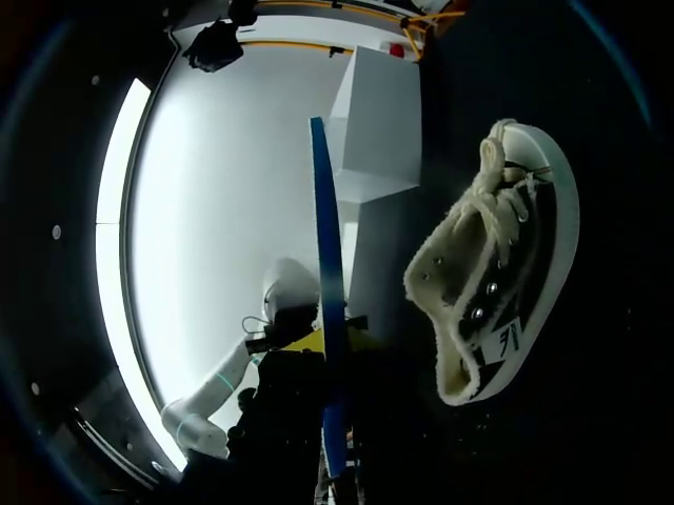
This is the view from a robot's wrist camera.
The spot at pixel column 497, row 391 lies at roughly 14 cm from the camera.
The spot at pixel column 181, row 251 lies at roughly 138 cm from the camera.
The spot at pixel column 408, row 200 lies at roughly 40 cm from the camera.
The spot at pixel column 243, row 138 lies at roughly 137 cm from the camera.
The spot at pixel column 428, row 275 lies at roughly 18 cm from the camera.
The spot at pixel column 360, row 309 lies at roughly 63 cm from the camera.
